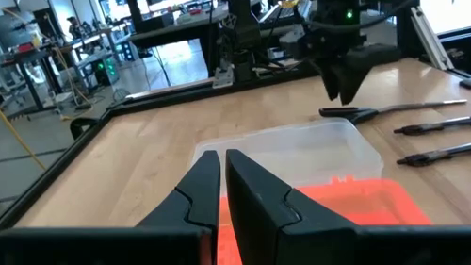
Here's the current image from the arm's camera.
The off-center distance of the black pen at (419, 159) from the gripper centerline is 256 mm to the right.
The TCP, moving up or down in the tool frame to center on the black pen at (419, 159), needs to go 123 mm down.
